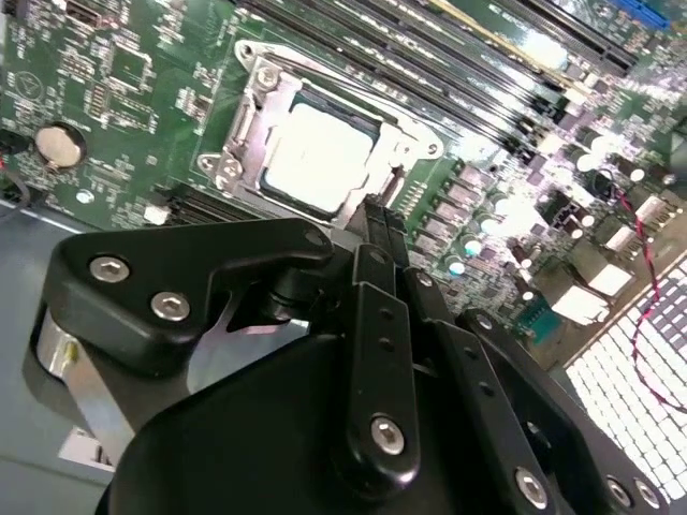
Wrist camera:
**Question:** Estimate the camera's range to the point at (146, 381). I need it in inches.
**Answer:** 2.7 inches.

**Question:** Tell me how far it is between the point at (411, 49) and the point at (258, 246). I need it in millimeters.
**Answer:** ~126 millimeters

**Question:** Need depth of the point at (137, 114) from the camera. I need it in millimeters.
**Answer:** It's about 197 millimeters away.

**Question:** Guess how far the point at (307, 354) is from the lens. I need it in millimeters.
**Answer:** The point at (307, 354) sits about 80 millimeters away.

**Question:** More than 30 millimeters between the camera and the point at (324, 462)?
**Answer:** yes

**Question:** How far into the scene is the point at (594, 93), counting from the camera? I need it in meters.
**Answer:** 0.188 meters or so.

